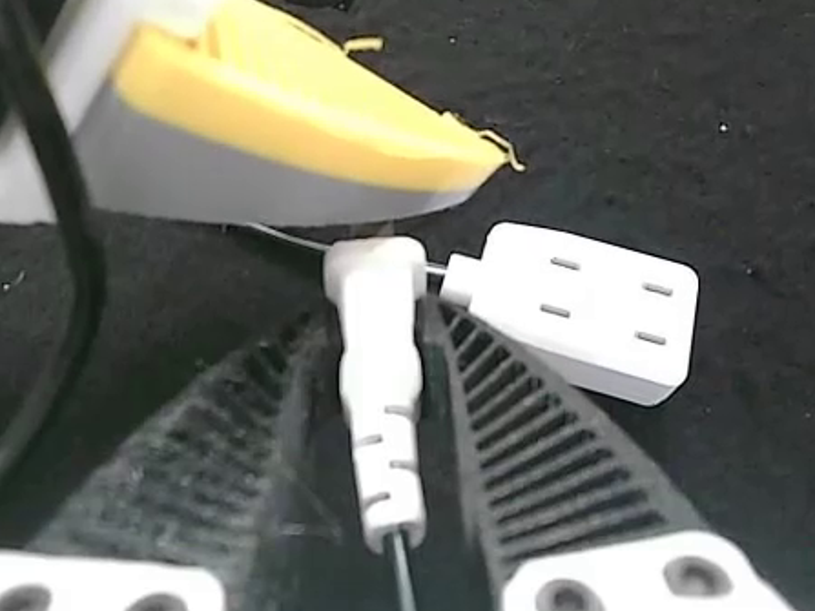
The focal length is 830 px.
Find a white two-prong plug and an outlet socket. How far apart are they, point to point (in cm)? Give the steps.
White two-prong plug: pixel (374, 292), depth ~ 11.6 cm
Outlet socket: pixel (582, 307), depth ~ 18.1 cm
Gap in the image plane ~ 4.2 cm
Depth gap = 18.1 - 11.6 = 6.5 cm
Total distance = sqrt(gap in the image plane**2 + depth gap**2) = sqrt(4.2**2 + 6.5**2) = 7.7 cm
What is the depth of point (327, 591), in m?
0.164
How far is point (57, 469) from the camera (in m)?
0.171
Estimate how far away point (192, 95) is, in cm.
8.3
